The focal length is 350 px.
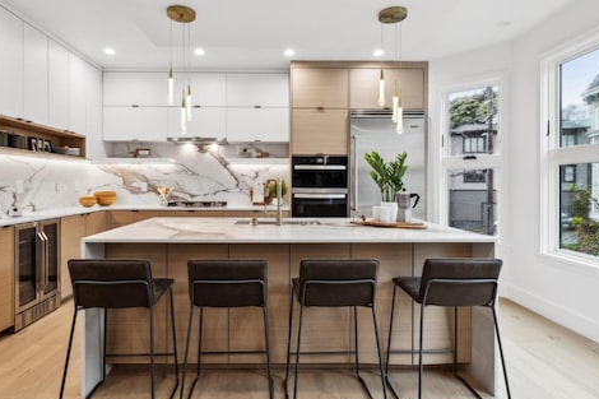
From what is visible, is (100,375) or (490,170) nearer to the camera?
(100,375)

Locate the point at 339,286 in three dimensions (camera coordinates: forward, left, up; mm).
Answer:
(1855, -204, -449)

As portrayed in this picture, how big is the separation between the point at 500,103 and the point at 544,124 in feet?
1.93

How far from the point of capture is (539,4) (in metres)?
3.11

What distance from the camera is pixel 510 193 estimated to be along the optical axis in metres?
3.93

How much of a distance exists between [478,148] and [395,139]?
92 centimetres

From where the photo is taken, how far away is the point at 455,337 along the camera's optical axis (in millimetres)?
2398

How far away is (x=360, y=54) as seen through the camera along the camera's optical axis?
162 inches

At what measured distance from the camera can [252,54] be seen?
13.4 ft

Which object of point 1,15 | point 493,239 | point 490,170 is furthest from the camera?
point 490,170

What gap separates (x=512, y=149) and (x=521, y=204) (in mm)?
592

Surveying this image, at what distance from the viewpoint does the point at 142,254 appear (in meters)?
2.21

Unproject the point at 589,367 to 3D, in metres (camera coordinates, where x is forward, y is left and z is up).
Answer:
(2.53, -1.96, -1.14)

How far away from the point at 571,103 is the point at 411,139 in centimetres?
154

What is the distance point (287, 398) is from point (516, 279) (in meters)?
3.01

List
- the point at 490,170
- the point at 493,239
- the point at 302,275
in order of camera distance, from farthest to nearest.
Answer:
the point at 490,170
the point at 493,239
the point at 302,275

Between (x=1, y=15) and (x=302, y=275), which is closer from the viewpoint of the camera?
(x=302, y=275)

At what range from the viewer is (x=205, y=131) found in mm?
4610

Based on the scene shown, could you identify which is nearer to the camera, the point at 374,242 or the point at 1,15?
the point at 374,242

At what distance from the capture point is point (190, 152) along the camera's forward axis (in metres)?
4.95

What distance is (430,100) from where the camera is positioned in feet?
14.7

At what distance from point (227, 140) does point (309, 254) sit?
2815 millimetres

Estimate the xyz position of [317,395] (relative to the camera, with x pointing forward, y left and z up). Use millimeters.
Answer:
(2098, -102, -1148)
